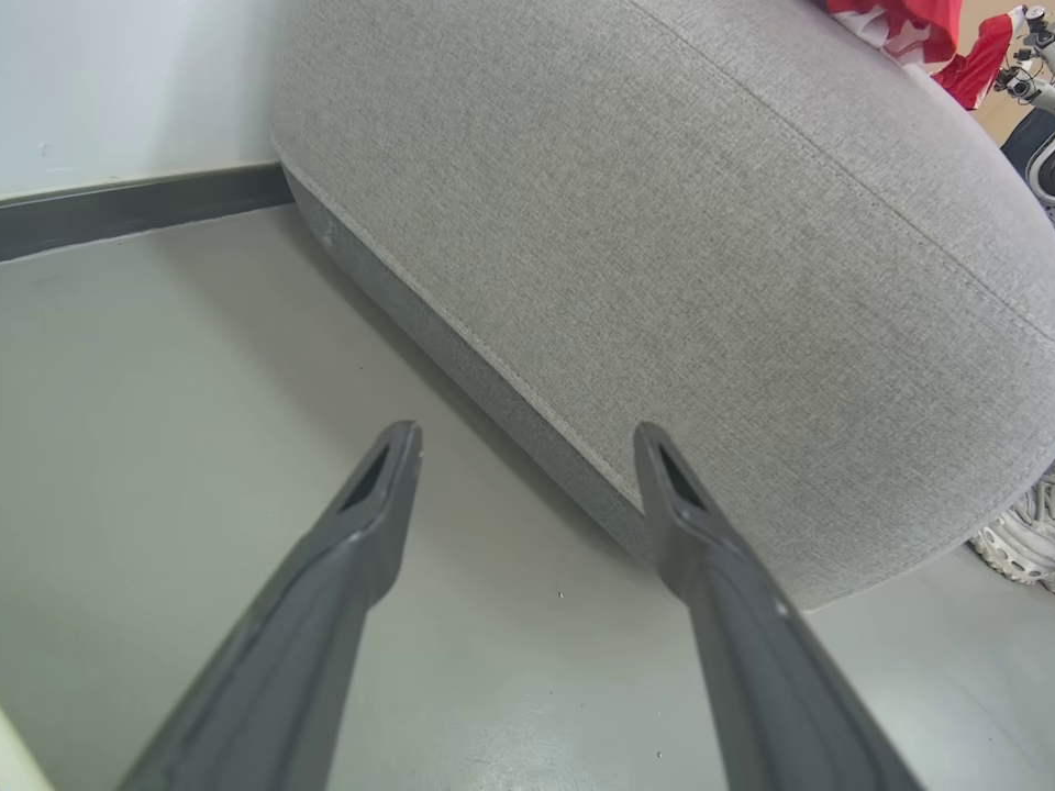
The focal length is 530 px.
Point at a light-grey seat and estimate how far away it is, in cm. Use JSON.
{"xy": [684, 221], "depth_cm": 26.8}
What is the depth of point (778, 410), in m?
0.277
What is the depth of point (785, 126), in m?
0.249
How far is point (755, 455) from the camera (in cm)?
29.3
